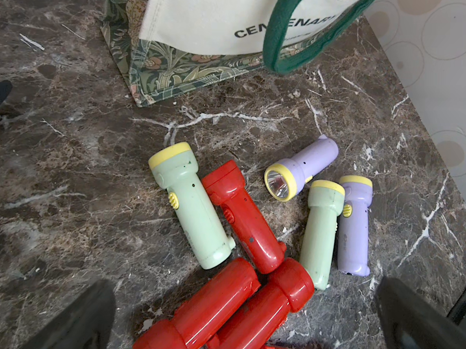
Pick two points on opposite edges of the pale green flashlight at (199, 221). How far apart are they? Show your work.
True size ≈ 11.9 cm
Edges: (165, 148), (219, 263)
Size in the image = √((219 − 165)² + (263 − 148)²) = 127 px
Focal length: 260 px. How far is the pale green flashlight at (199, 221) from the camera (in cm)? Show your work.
Distance = focal length × true size / size in the image = 260 × 11.9 / 127 = 24.4 cm
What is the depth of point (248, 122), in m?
0.370
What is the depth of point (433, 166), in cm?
52.9
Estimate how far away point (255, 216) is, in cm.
28.9
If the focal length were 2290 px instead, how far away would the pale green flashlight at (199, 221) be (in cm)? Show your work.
Distance = focal length × true size / size in the image = 2290 × 11.9 / 127 = 214.6 cm
